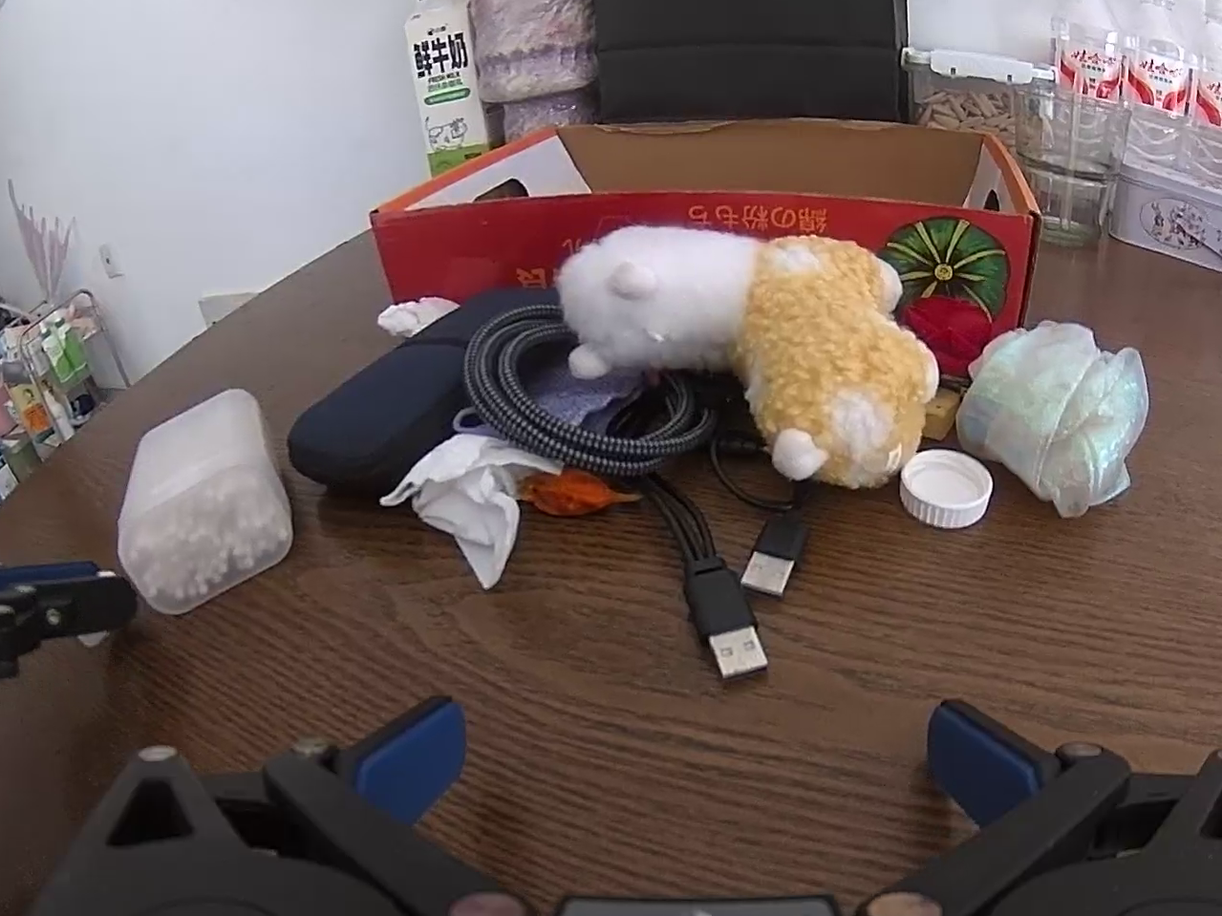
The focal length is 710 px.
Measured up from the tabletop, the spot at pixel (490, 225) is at 6.1 cm.
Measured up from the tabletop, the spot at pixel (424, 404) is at 3.2 cm.
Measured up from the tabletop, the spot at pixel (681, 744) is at 0.0 cm.
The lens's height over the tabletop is 15.0 cm.
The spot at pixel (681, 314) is 5.0 cm above the tabletop.
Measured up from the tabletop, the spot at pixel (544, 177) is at 4.1 cm.
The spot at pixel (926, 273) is 4.1 cm above the tabletop.
